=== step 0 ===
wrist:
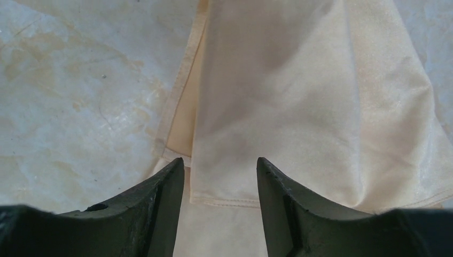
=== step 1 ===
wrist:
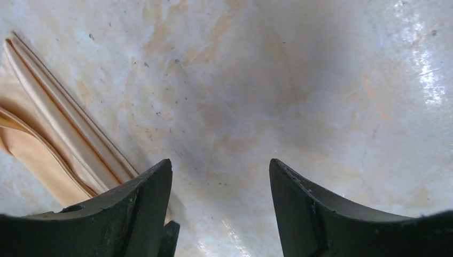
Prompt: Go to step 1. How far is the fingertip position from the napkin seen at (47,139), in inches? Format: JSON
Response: {"result_in": 10.3}

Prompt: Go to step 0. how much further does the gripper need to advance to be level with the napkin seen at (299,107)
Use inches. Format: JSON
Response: {"result_in": 1.9}

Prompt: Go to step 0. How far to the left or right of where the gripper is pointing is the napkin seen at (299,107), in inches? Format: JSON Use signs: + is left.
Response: {"left_in": -2.4}

